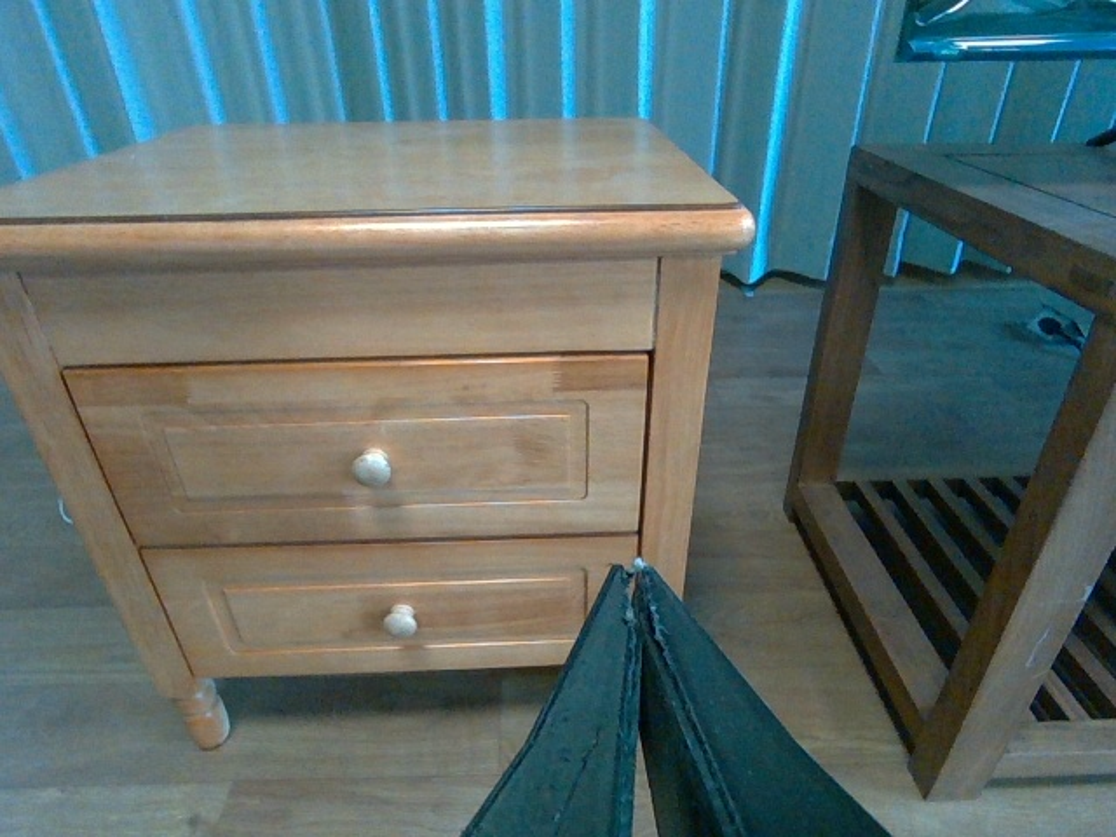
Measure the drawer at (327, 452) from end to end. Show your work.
Actual span ≈ 36.8 cm
Endpoints: (98, 458), (642, 444)
Span in pixels = √((642 − 98)² + (458 − 444)²) = 544 px
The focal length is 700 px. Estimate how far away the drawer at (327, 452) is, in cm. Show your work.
Depth = focal length × actual span ÷ span in pixels = 700 × 36.8 ÷ 544 = 47.4 cm
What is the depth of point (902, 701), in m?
0.64
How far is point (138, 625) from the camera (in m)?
0.55
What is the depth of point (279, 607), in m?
0.55
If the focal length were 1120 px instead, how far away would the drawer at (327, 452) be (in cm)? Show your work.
Depth = focal length × actual span ÷ span in pixels = 1120 × 36.8 ÷ 544 = 75.8 cm
